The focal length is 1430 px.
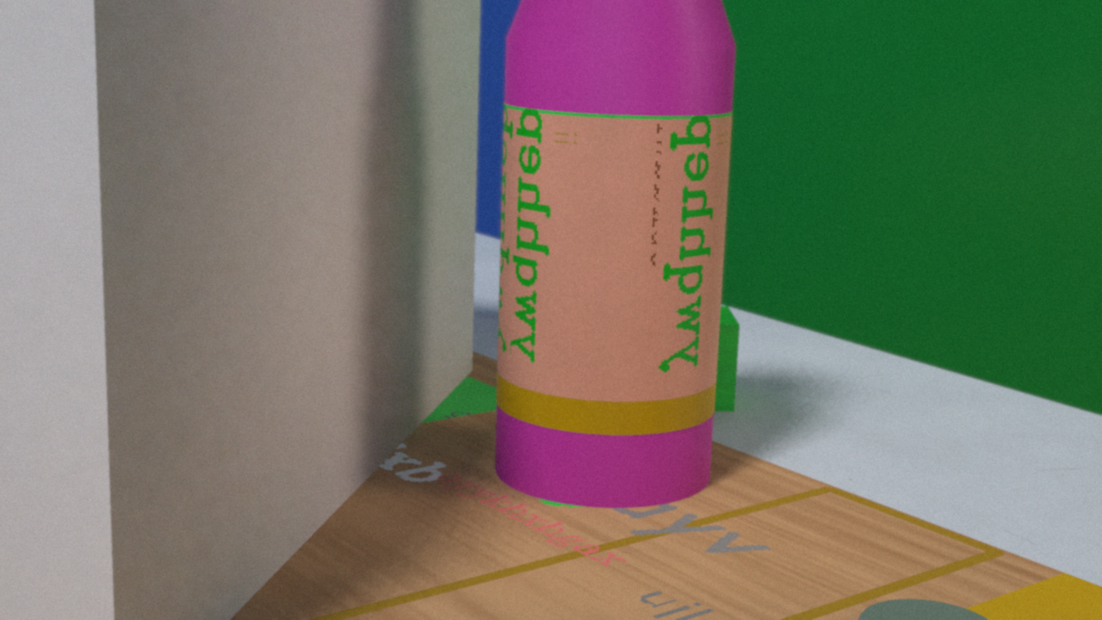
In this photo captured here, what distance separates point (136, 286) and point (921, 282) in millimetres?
563

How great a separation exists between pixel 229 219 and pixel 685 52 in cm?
9.6

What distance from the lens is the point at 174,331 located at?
7.84 inches

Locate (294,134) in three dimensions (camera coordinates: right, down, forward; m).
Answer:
(-0.043, -0.029, 0.240)

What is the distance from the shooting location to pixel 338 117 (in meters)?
0.261

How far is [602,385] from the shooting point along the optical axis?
0.277 metres

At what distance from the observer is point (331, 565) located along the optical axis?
250 millimetres

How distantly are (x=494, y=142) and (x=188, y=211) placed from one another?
10.132ft

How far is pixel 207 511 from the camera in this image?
8.46 inches

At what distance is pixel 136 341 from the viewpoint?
18.8cm

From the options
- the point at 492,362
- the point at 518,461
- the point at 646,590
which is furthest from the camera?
the point at 492,362

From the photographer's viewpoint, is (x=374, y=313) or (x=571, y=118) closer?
(x=571, y=118)

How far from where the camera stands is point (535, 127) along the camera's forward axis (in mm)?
273

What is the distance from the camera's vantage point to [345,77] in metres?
0.264

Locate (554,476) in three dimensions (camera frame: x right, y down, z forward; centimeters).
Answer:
(0.1, 3.3, 28.4)

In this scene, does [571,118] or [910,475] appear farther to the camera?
[910,475]

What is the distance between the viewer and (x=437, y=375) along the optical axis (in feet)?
1.138

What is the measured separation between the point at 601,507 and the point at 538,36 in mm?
92

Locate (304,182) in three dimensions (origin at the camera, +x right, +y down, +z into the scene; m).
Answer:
(-0.042, -0.022, 0.246)

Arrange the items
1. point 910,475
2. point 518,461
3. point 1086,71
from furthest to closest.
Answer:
point 1086,71 → point 910,475 → point 518,461

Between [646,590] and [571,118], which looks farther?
[571,118]

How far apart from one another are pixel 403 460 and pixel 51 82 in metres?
0.149

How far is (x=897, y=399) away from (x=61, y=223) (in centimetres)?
24.8
